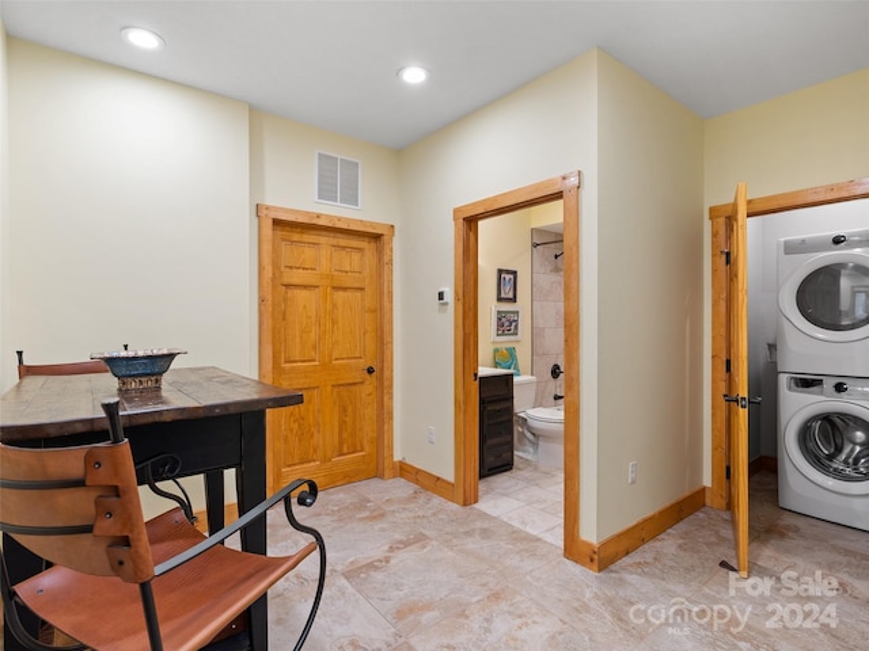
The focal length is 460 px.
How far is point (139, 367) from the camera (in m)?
1.51
